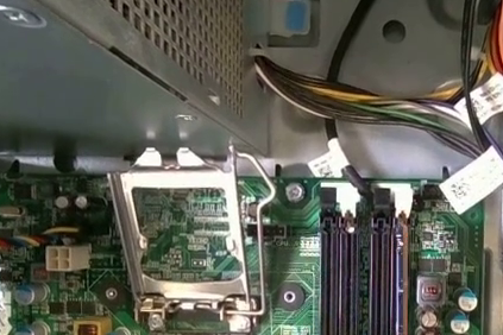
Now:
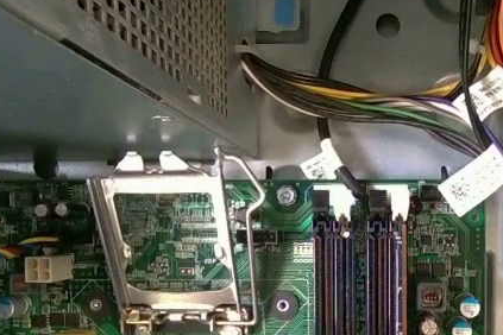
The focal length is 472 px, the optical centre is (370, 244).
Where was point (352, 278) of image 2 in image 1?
[356, 272]
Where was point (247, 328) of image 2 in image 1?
[256, 318]
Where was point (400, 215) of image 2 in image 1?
[403, 212]
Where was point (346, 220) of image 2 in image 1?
[352, 216]
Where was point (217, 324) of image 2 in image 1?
[226, 314]
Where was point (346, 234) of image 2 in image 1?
[351, 230]
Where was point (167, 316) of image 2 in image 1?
[179, 305]
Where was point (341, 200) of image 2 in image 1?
[347, 197]
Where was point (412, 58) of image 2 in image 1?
[416, 63]
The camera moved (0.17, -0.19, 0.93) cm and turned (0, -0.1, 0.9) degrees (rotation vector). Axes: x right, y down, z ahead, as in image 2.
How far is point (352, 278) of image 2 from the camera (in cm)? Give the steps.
Match in image 1: (356, 272)
Lens distortion: small
With the camera's turn undone = (356, 272) rotated by (0, 0.1, -0.9) degrees = (357, 272)
Disparity in y = 272 - 278 = -6 px, too small to triangulate
Estimated depth ≈ 17.5 cm
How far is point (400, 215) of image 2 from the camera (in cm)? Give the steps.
Match in image 1: (403, 212)
Lens distortion: small
With the camera's turn undone = (403, 212) rotated by (0, 0.1, -0.9) degrees = (403, 211)
Disparity in y = 211 - 215 = -4 px, too small to triangulate
Estimated depth ≈ 17.0 cm
